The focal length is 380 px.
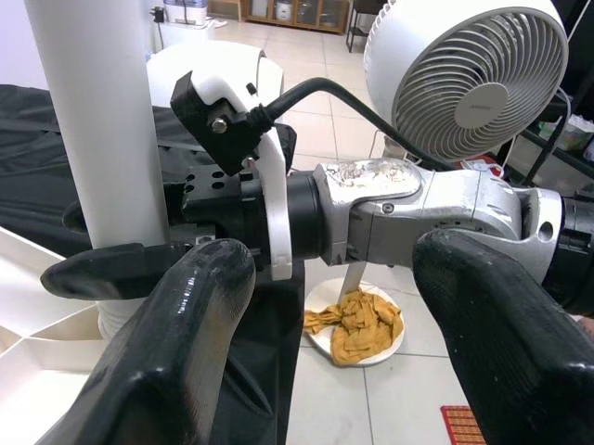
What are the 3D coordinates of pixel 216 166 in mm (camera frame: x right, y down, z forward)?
(-47, -28, 194)

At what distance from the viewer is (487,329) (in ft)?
0.22

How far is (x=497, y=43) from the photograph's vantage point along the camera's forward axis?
0.43 metres

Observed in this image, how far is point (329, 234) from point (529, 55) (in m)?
0.41

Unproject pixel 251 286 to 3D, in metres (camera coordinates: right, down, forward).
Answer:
(-0.016, 0.019, 0.103)

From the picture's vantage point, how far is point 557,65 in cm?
46.7

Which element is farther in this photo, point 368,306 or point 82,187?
point 368,306

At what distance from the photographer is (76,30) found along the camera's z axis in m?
0.12

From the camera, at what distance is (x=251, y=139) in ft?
0.51

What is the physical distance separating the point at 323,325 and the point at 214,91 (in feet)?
2.99

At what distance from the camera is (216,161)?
0.531 ft

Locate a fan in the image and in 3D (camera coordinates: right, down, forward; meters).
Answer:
[463, 80], at (0.197, -0.177, 0.466)

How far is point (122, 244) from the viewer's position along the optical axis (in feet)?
0.56

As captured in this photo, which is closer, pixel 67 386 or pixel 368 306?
pixel 67 386

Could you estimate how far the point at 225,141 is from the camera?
0.15m

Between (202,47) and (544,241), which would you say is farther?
(202,47)

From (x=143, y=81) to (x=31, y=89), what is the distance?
1.422 ft

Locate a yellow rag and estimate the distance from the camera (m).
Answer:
(357, 324), 0.979 m

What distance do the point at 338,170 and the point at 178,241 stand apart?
0.09 m
